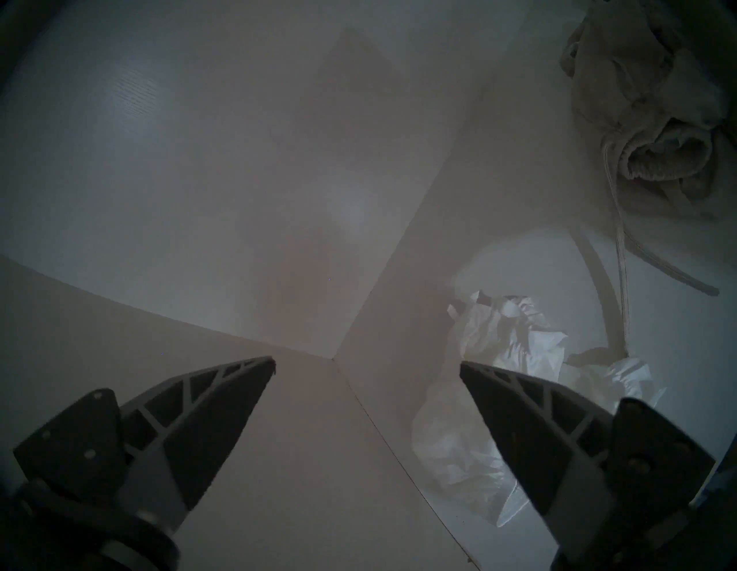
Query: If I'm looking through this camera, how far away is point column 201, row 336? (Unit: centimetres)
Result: Roughly 37.6 centimetres from the viewpoint.
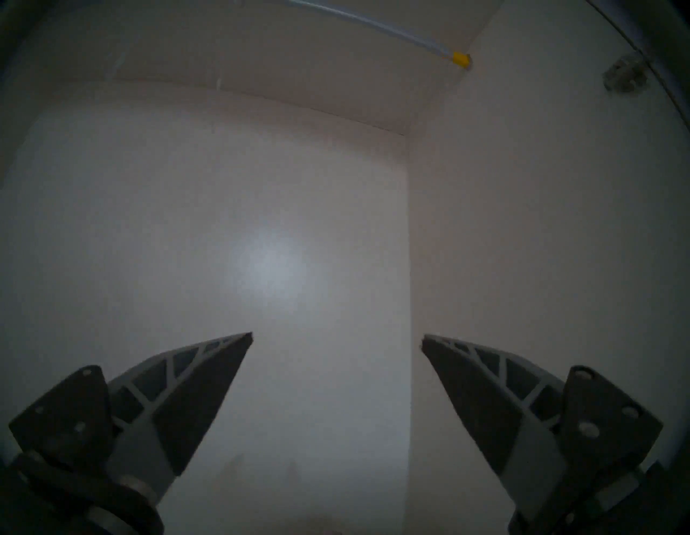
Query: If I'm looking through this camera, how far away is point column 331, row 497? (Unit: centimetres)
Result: Roughly 39.9 centimetres from the viewpoint.
